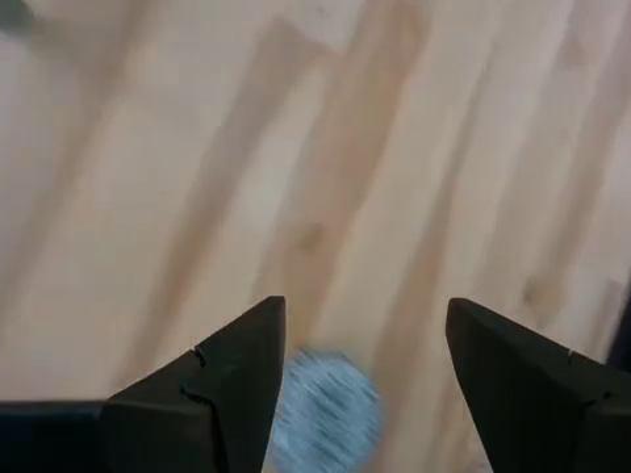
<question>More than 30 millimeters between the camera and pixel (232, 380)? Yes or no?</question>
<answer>yes</answer>
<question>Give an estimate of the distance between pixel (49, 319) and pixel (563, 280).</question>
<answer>364 millimeters</answer>
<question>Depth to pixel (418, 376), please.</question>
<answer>300 millimeters</answer>
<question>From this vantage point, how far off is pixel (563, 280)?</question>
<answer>345 millimeters</answer>
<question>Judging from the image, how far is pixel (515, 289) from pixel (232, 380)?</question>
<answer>313 millimeters</answer>
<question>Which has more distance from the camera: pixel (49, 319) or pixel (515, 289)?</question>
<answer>pixel (515, 289)</answer>
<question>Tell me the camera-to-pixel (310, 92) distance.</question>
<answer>261 millimeters</answer>
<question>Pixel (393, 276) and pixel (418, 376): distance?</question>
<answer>76 millimeters</answer>
